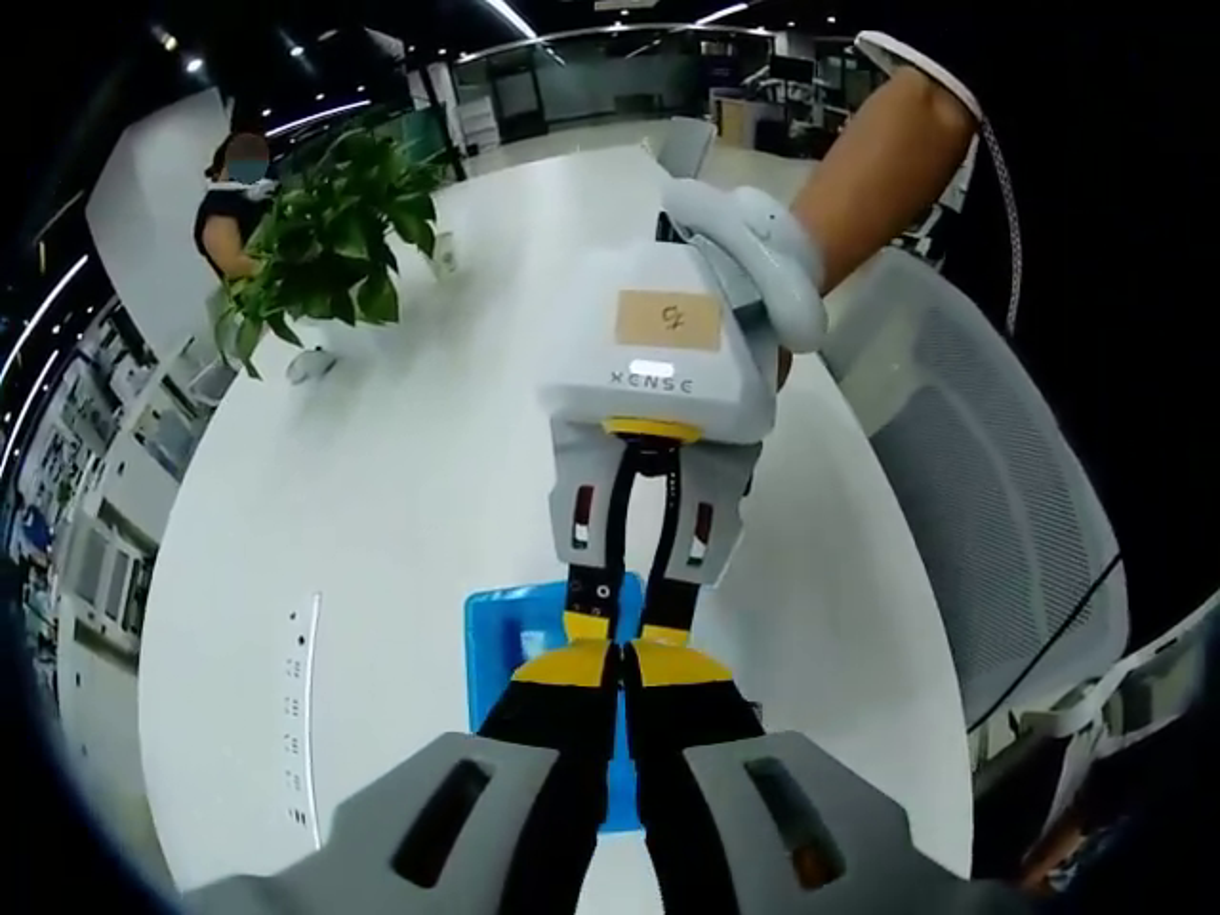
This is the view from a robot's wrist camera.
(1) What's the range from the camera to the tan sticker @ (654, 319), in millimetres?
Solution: The tan sticker @ (654, 319) is at a depth of 95 mm.
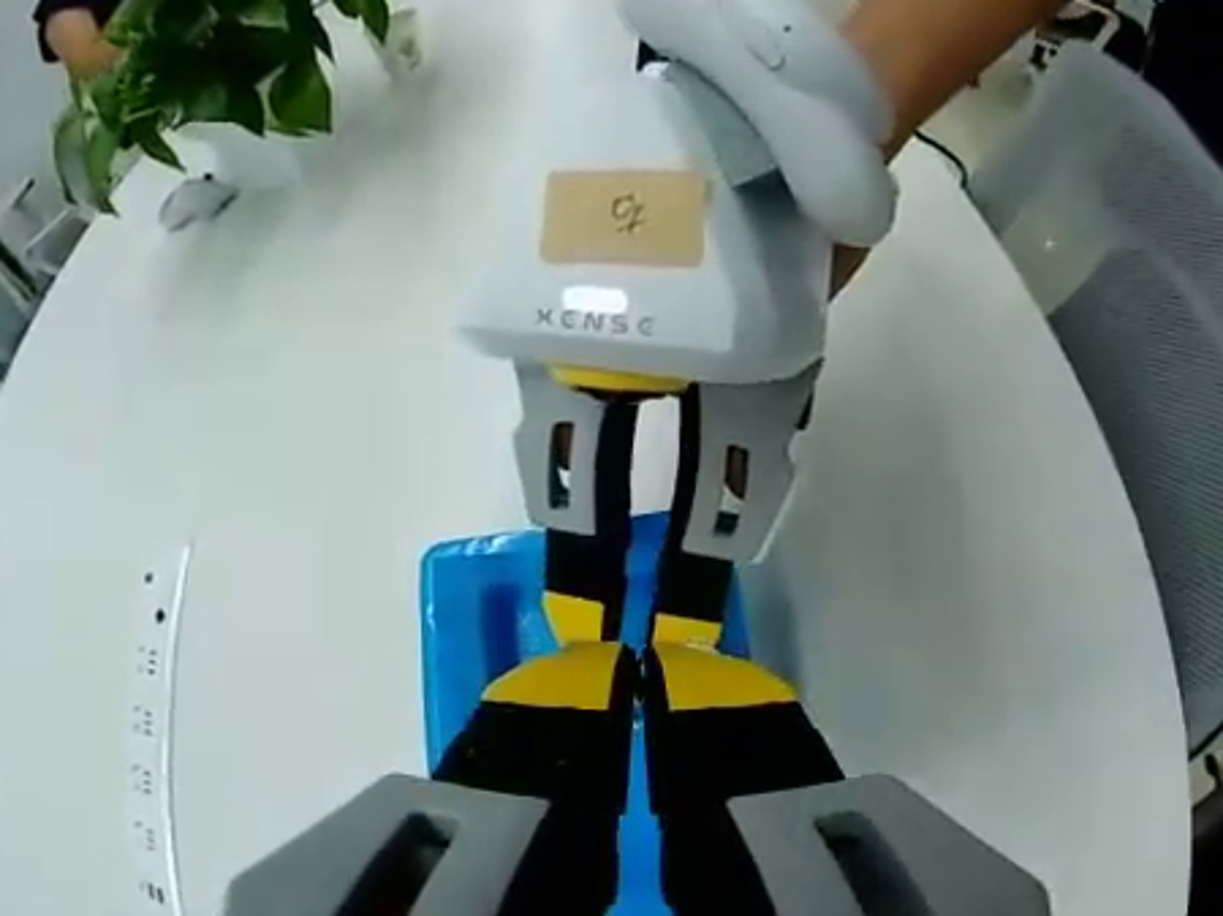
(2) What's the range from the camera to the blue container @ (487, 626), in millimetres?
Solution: The blue container @ (487, 626) is at a depth of 240 mm.
